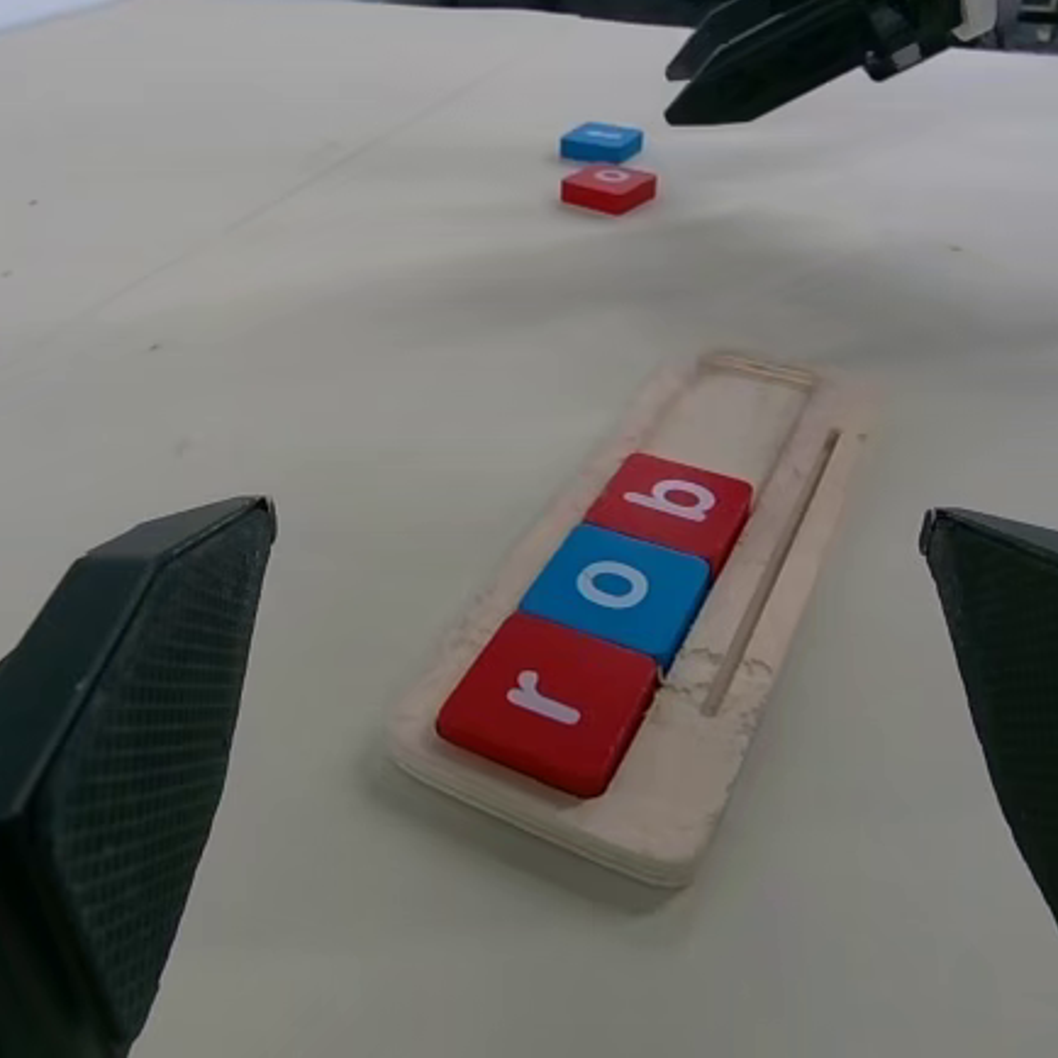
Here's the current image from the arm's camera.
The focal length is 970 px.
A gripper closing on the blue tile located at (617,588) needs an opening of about 3cm.
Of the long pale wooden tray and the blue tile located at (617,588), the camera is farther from the long pale wooden tray.
